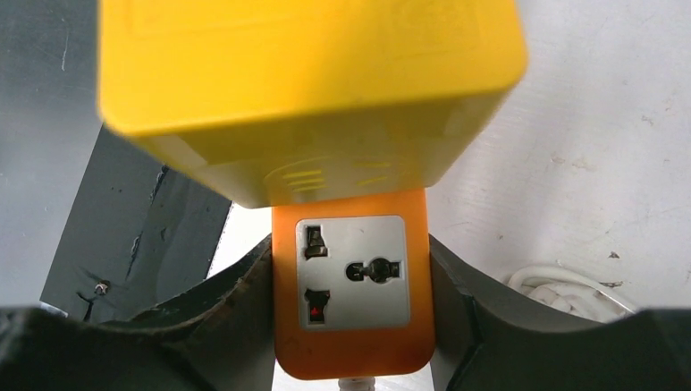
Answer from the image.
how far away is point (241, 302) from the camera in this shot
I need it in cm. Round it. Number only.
9
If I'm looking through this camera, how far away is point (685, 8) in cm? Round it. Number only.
21
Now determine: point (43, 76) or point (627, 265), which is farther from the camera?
point (43, 76)
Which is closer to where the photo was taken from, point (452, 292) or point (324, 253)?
point (452, 292)
